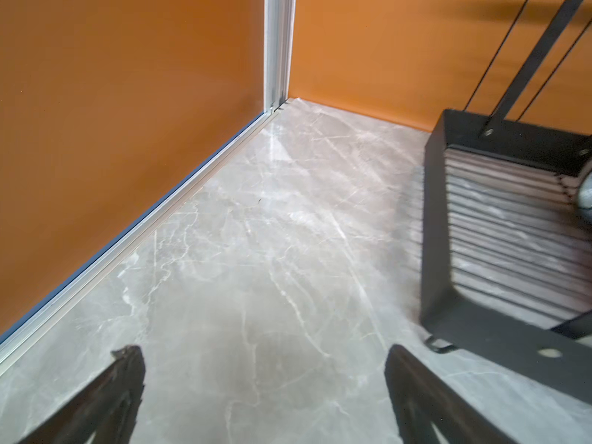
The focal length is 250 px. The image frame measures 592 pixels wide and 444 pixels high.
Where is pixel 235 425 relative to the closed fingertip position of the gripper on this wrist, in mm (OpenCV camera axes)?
(-29, 77, 70)

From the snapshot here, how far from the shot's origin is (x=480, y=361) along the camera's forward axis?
0.215 meters

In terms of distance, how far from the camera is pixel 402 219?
0.308 meters

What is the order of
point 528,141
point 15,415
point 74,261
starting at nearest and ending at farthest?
1. point 15,415
2. point 74,261
3. point 528,141

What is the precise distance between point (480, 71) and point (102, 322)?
57.3 centimetres

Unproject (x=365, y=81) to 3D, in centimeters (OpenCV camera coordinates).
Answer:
(12.4, -24.5, 47.7)

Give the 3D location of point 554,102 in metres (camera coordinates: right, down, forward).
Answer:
(0.371, -0.163, 0.408)

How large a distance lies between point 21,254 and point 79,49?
0.179 meters

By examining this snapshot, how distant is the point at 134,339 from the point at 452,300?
23.3cm

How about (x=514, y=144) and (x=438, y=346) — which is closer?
(x=438, y=346)

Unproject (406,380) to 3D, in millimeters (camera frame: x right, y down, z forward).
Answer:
(37, 50, 91)

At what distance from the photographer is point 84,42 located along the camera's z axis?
0.623ft

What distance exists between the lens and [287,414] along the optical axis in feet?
0.567

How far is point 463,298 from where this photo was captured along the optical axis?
169mm

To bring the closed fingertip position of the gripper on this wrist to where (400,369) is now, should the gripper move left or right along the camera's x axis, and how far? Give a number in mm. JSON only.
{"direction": "right", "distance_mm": 49}

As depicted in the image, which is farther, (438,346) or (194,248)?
(194,248)

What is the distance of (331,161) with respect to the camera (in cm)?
37.2

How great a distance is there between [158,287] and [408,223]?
0.275m

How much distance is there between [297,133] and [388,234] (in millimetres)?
220

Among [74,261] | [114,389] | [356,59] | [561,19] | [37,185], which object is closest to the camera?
[114,389]

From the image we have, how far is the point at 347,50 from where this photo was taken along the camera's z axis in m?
0.456

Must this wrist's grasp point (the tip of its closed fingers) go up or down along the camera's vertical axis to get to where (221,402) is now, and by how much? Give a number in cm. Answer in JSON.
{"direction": "down", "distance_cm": 6.8}

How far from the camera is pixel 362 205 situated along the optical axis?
0.318 metres

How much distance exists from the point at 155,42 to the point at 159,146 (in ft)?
0.356

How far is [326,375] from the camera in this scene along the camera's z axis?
0.192m

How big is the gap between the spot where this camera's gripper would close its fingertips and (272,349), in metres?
0.113
